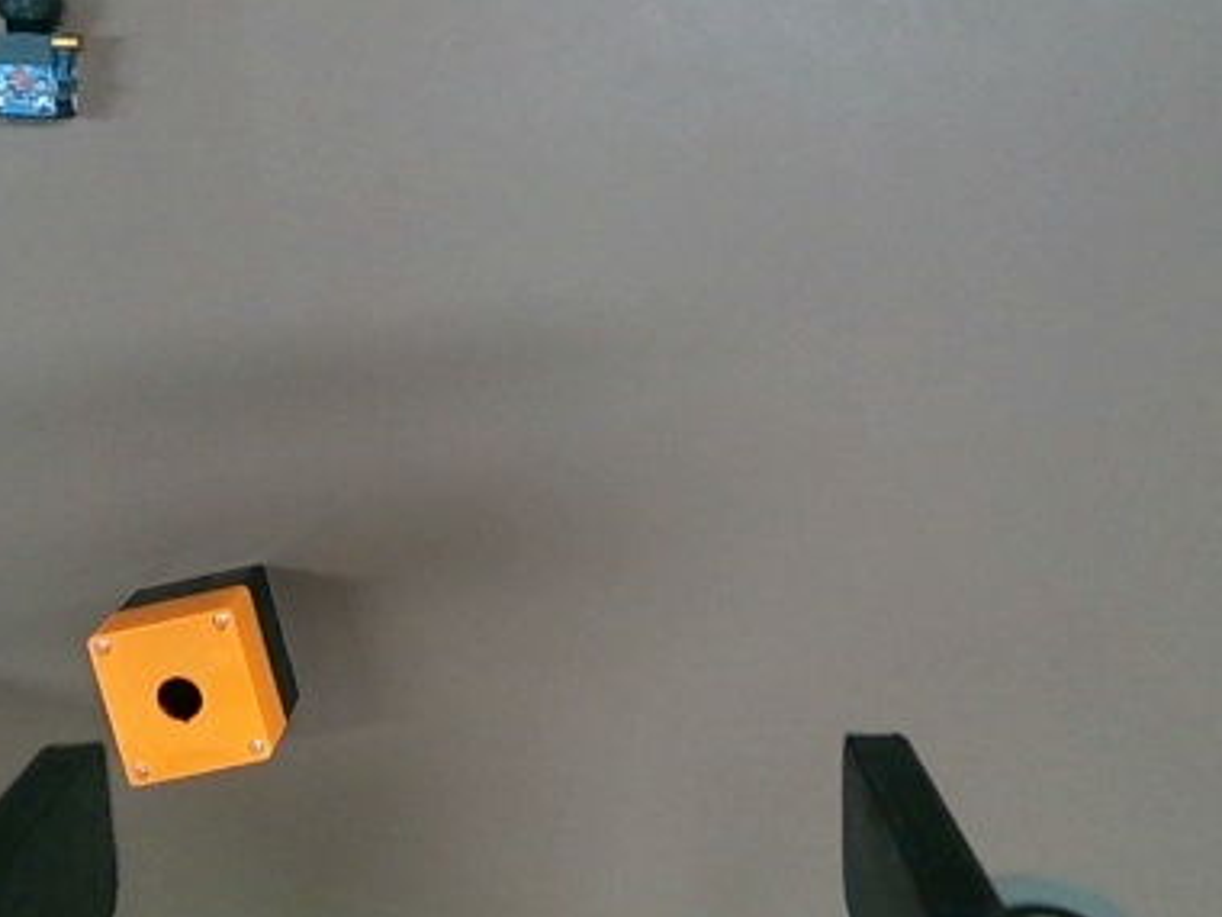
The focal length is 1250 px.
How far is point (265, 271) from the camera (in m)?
0.623
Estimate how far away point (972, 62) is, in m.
0.598
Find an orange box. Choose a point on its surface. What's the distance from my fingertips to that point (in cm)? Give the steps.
Where the fingertips would meet: at (479, 760), depth ≈ 16.4 cm
Orange box: at (191, 657), depth ≈ 58.6 cm
Forward = object depth - fingertip depth = 58.6 - 16.4 = 42.2 cm
Right of the fingertips ≈ -16.4 cm
Down from the fingertips ≈ 10.6 cm
Straight-line distance = sqrt(forward^2 + right^2 + down^2) = sqrt(42.2^2 + (-16.4)^2 + 10.6^2) = 46.5 cm
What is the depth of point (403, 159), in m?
0.613
